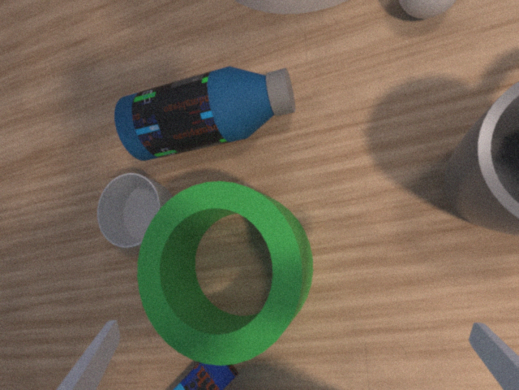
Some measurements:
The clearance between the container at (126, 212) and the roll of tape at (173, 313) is 7 millimeters.
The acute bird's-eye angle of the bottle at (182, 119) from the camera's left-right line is 7°.
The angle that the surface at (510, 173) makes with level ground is 0°.
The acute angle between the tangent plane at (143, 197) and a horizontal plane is 0°.
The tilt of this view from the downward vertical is 18°.
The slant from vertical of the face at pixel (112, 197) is 7°.
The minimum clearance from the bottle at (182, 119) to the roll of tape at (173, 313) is 33 millimeters.
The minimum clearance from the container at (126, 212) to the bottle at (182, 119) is 11 millimeters.
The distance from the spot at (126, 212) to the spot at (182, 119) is 106 millimeters.
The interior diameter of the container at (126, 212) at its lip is 55 millimeters.
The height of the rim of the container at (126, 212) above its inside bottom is 25 millimeters.
